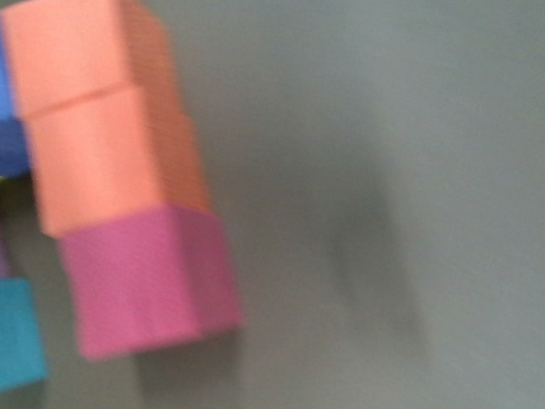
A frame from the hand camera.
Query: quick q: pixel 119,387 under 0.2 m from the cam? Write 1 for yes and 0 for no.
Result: 0
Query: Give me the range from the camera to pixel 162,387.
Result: Estimated at 0.274 m.
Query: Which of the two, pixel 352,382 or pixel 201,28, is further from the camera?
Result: I think pixel 201,28.
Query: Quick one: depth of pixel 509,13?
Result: About 0.251 m.
